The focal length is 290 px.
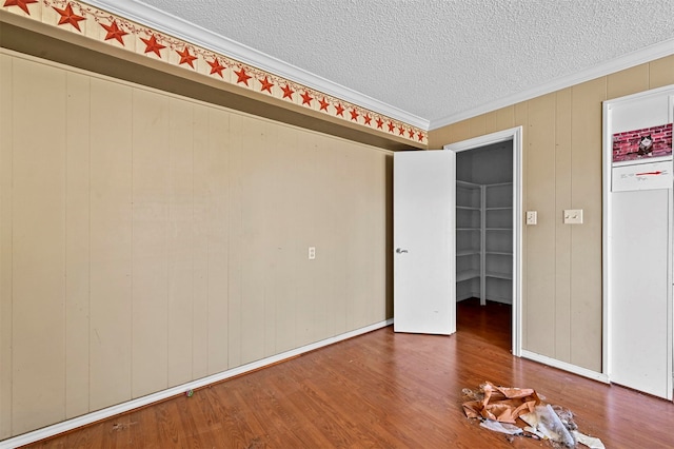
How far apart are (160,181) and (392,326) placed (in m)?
2.92

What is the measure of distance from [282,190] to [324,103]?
877mm

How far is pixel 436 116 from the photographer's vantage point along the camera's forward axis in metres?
3.40

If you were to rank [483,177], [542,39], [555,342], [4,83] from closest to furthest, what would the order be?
[4,83] < [542,39] < [555,342] < [483,177]

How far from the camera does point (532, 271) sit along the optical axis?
2701 mm

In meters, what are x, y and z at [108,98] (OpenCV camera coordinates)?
(-1.46, -0.81, 1.88)

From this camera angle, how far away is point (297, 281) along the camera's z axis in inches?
111

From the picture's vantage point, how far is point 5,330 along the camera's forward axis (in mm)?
1604

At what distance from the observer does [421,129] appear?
3.62 m

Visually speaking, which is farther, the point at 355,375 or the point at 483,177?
the point at 483,177

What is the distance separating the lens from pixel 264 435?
174 cm

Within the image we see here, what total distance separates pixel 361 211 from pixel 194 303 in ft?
6.32

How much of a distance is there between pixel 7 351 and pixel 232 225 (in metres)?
1.42

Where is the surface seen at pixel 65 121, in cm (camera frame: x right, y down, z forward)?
(-163, -62, 176)

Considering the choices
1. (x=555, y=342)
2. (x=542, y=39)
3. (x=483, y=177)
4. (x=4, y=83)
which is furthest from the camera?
(x=483, y=177)

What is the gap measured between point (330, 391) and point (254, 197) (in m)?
1.65

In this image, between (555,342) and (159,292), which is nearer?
(159,292)

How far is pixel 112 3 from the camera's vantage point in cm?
163

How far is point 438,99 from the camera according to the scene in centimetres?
295

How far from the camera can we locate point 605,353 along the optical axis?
228cm

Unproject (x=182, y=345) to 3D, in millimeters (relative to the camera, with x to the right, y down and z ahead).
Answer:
(-1144, 894, 2172)

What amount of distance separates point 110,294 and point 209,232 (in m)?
0.73

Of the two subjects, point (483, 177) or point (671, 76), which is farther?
point (483, 177)
